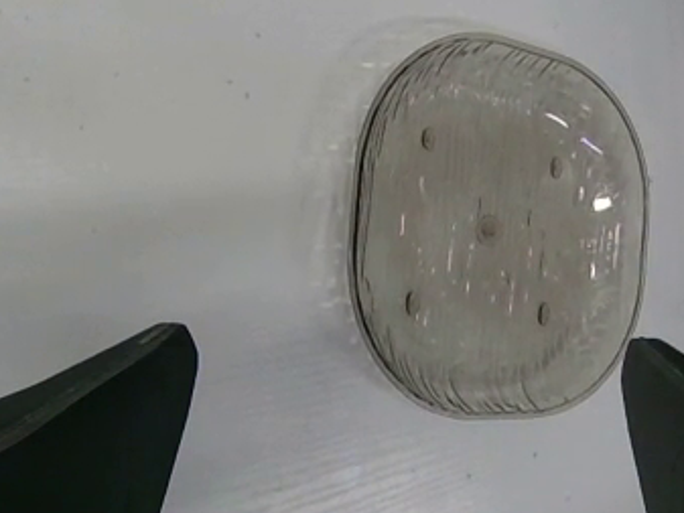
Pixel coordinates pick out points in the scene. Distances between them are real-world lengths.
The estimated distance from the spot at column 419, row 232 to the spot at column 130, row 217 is 10.4cm.
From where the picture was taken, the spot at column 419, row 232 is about 29.9cm away.
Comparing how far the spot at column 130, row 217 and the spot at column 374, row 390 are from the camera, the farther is the spot at column 374, row 390.
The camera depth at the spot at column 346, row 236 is 28.5cm.
